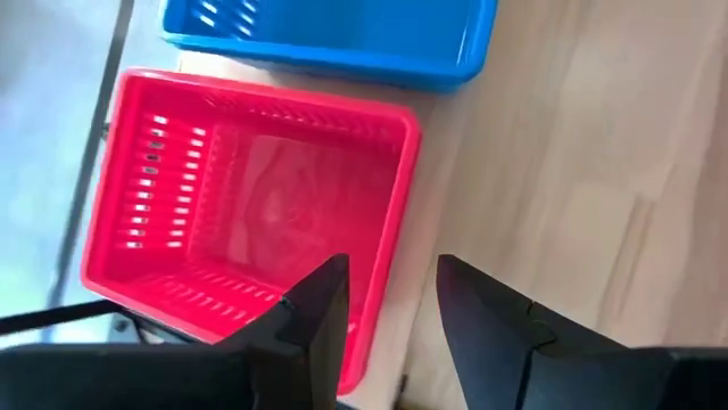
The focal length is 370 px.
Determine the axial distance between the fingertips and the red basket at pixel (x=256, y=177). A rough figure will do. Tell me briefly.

17 centimeters in the pointing direction.

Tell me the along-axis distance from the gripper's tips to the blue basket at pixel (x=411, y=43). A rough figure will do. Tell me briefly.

Approx. 15 centimeters.

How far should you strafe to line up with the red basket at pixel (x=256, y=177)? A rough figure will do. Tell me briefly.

9 centimeters left or so.

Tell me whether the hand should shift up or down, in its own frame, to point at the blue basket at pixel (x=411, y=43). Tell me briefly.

It's up in the gripper's frame.

